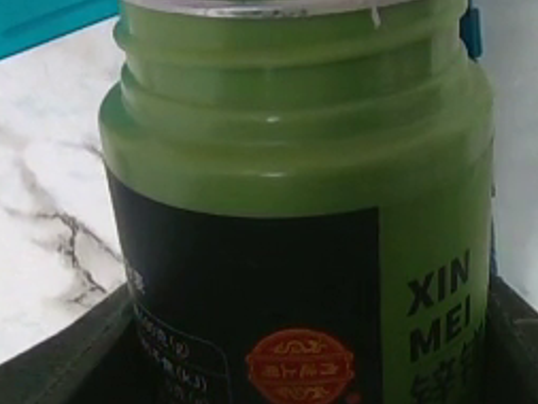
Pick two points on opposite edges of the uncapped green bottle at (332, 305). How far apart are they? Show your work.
True span ≈ 4.4 cm
Edge pixels: (137, 305), (485, 305)
Apparent span = 485 - 137 = 348 px
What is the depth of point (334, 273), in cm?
9.0
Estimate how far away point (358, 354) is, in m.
0.096
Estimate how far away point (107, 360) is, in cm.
9.8
